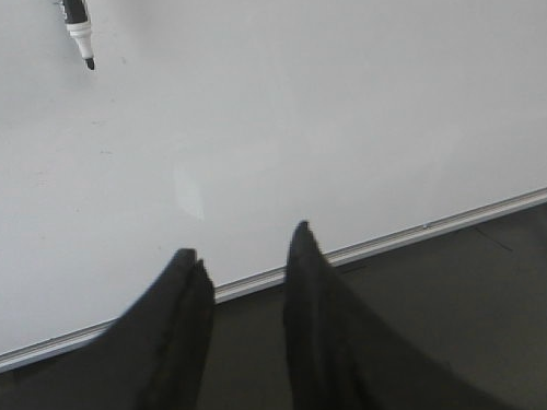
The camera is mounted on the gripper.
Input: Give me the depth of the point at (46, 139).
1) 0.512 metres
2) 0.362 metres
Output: 2
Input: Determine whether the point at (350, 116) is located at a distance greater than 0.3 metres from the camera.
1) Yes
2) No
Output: 1
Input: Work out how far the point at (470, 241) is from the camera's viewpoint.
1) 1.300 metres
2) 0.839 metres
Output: 1
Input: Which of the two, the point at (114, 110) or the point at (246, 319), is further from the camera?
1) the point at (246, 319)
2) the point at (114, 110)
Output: 1
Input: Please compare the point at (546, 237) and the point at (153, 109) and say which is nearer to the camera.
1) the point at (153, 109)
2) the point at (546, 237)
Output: 1
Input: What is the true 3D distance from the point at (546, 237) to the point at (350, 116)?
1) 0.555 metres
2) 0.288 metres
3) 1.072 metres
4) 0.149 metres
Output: 3
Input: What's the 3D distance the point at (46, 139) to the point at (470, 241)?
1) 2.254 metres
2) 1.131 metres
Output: 2
